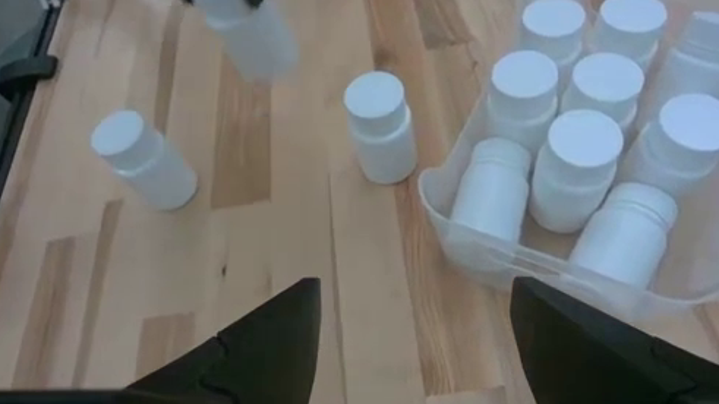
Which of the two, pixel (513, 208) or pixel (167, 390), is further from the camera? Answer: Pixel (513, 208) is the more distant one.
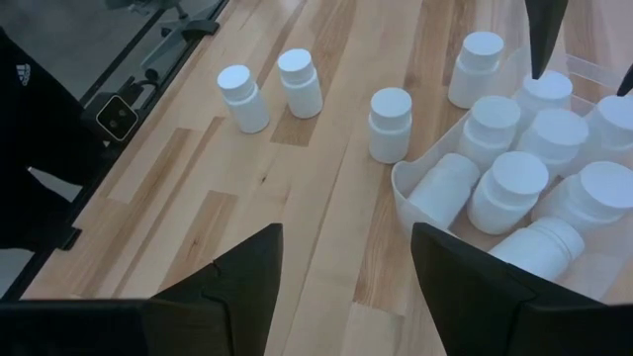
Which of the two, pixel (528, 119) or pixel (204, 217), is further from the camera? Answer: Pixel (204, 217) is the more distant one.
